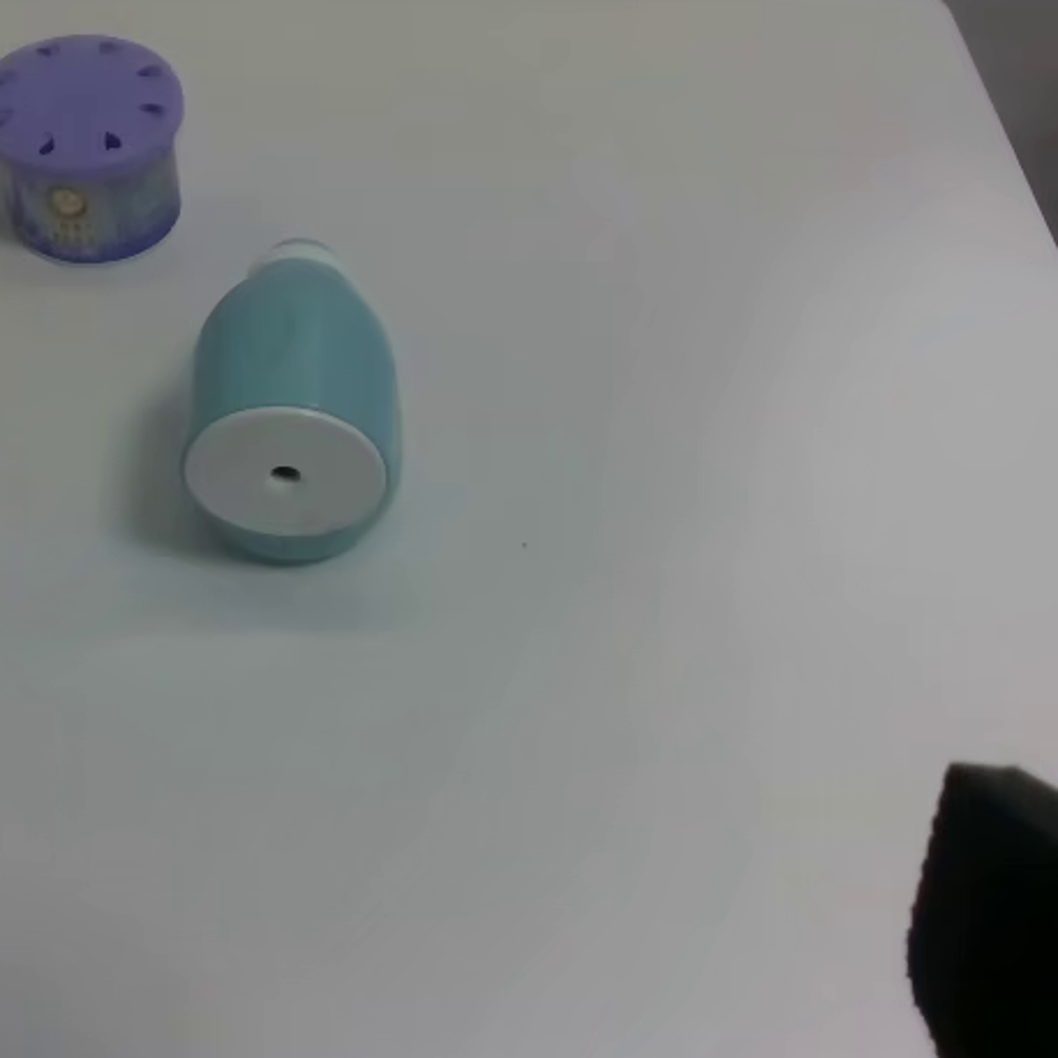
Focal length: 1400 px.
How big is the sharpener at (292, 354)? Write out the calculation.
Real size ≈ 10.1 cm
Opposite edges: (292, 241), (292, 562)
Apparent size = 562 − 241 = 321 px
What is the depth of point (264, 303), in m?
0.410
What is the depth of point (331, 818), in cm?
39.6
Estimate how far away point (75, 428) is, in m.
0.486
